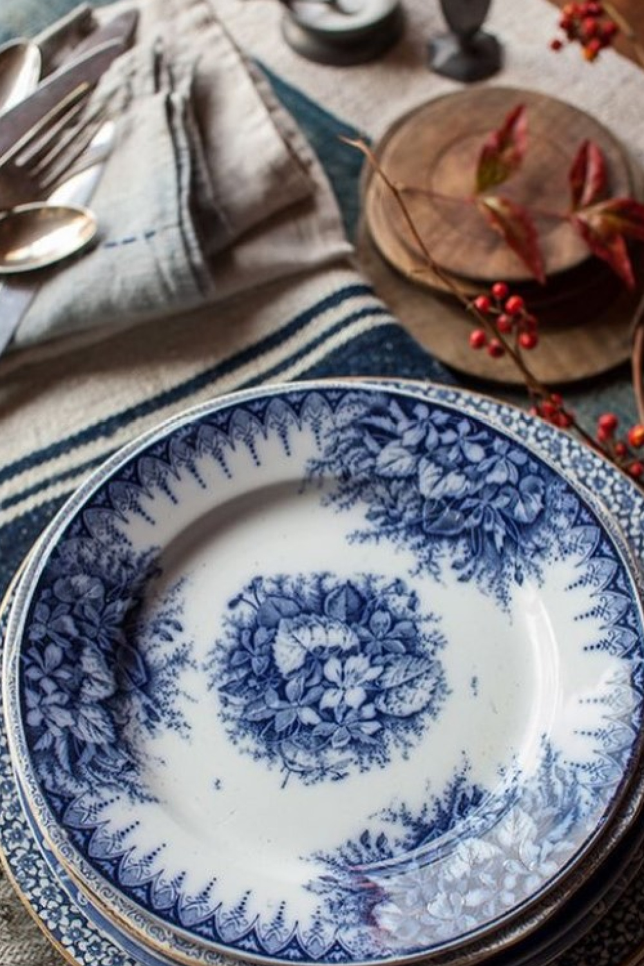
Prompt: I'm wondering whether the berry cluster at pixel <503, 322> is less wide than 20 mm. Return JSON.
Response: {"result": false}

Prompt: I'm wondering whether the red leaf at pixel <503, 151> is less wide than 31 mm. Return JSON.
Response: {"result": true}

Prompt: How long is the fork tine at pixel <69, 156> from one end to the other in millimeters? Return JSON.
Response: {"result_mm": 52}

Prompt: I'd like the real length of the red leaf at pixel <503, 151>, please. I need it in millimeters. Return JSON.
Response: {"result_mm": 50}

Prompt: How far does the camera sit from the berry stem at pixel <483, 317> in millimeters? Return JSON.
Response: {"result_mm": 892}

